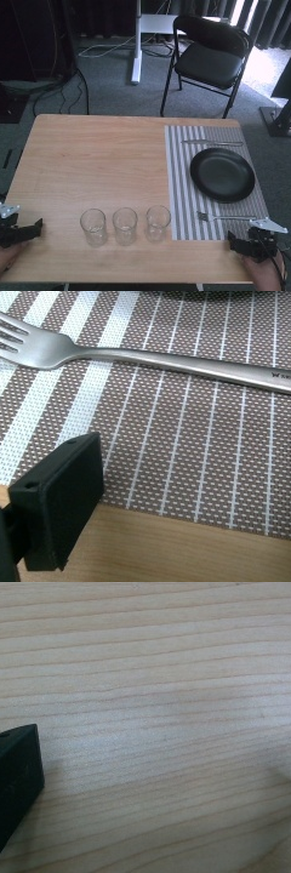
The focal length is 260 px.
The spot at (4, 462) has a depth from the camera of 114 mm.
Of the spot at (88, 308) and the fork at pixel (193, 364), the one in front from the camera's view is the fork at pixel (193, 364).
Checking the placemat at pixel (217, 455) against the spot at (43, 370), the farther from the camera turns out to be the spot at (43, 370).
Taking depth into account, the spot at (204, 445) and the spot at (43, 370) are 85 mm apart.
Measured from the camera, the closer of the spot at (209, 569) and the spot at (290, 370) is the spot at (209, 569).
